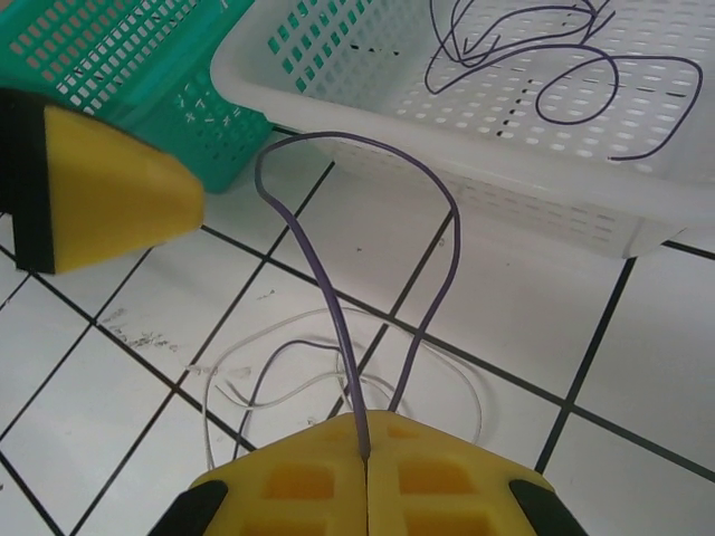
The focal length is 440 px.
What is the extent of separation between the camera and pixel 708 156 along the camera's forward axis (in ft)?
0.772

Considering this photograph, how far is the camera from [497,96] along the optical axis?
11.73 inches

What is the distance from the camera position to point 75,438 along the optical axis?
28.0 centimetres

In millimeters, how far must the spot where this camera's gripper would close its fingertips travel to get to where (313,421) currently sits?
155

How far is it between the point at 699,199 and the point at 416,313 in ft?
0.480

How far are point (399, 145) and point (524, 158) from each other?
0.155ft

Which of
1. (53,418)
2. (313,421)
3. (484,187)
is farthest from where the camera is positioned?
(53,418)

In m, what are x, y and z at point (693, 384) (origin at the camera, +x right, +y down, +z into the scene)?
(0.150, 0.050, 0.194)

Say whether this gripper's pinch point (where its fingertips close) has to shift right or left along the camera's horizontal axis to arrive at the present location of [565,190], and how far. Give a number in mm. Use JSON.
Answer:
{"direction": "right", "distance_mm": 65}

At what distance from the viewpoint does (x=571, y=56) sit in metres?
0.294

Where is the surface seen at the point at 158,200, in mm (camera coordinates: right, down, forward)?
(-68, -25, 150)

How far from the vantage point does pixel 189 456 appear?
0.251 metres

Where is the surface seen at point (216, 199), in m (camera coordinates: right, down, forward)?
(-0.109, -0.057, 0.340)

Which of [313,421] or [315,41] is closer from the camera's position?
[313,421]

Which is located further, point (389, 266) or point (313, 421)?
point (389, 266)

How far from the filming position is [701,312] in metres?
0.206

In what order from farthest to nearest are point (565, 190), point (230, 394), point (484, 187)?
point (230, 394) → point (484, 187) → point (565, 190)

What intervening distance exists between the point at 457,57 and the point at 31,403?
391 mm

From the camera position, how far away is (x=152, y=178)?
0.149m

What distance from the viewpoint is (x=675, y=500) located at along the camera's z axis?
0.586ft

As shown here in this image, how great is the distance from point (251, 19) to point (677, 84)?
0.251 meters

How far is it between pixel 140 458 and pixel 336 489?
247mm

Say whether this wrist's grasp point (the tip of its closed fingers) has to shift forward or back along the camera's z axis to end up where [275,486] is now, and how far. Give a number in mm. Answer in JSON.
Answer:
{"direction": "back", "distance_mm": 23}

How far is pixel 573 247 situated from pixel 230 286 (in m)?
0.213

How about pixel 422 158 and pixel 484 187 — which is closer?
pixel 422 158

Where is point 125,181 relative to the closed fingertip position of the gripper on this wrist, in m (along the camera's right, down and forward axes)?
(-0.080, -0.065, 0.054)

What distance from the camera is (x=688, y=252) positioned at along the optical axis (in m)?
0.220
